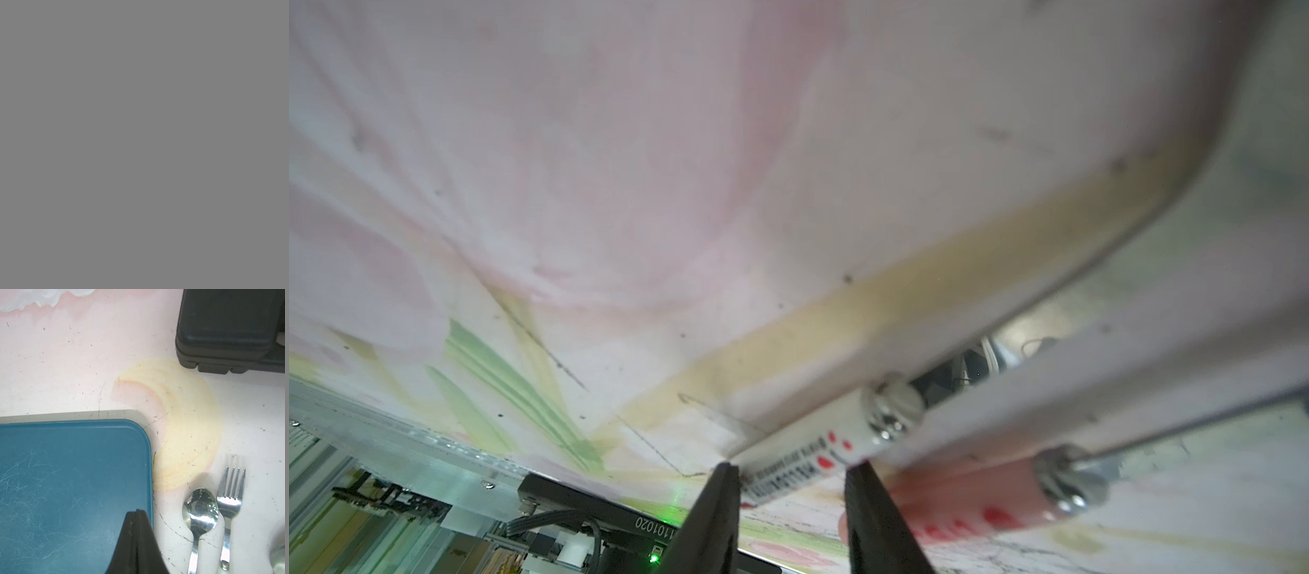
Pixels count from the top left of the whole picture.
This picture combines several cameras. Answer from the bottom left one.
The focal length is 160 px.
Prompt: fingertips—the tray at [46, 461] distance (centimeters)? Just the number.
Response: 19.2

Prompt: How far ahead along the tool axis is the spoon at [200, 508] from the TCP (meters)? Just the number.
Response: 0.045

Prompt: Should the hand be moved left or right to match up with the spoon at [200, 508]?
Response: right

